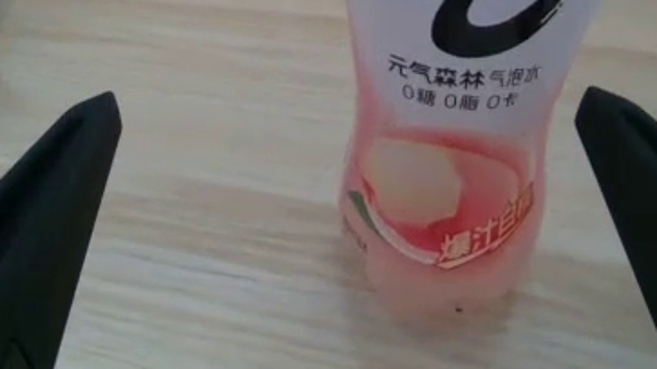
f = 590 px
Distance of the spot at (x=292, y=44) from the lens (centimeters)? 34.7 centimeters
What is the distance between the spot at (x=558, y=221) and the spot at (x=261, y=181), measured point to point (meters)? 0.130 meters
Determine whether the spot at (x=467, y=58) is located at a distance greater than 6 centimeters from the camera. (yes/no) yes
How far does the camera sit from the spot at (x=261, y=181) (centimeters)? 27.3 centimeters
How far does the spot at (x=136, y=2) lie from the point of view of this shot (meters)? 0.390 meters
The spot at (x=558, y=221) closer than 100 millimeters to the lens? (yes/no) no
